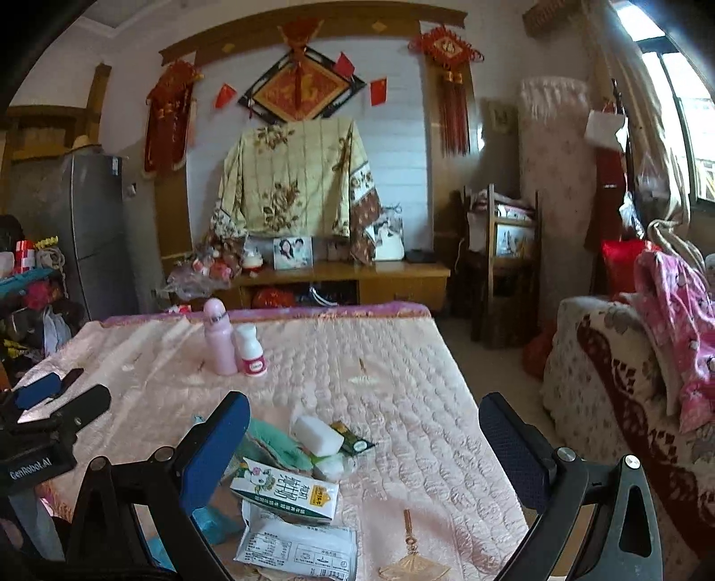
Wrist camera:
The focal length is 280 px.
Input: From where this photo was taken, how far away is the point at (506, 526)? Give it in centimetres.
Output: Its depth is about 22.2 cm.
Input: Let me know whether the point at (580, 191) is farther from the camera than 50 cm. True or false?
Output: True.
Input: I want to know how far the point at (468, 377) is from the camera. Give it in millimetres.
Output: Close to 1238 mm.
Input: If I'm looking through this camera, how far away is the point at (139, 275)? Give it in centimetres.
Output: The camera is 178.1 cm from the point at (139, 275).
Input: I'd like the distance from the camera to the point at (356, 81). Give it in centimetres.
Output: Somewhere near 134.8 cm.
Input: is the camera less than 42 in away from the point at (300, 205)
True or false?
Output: False.
